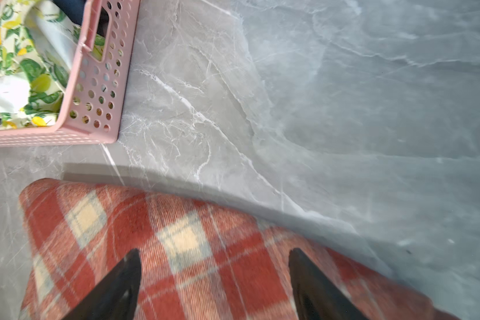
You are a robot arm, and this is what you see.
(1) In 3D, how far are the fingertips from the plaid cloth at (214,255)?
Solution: 4.0 inches
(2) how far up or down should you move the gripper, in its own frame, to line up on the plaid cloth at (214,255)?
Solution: down: 3.3 inches
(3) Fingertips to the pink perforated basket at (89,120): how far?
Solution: 8.5 inches
